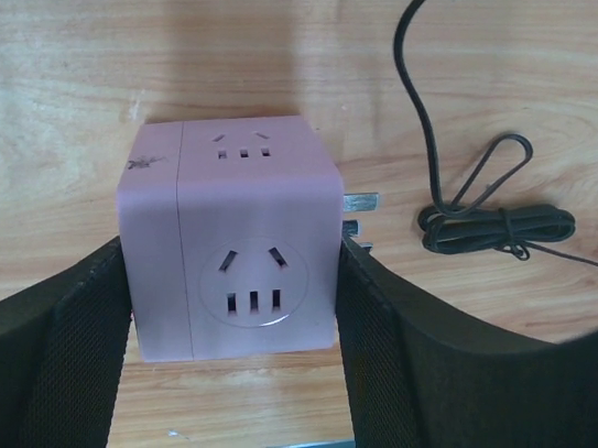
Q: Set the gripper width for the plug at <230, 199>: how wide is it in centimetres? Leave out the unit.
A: 5.7
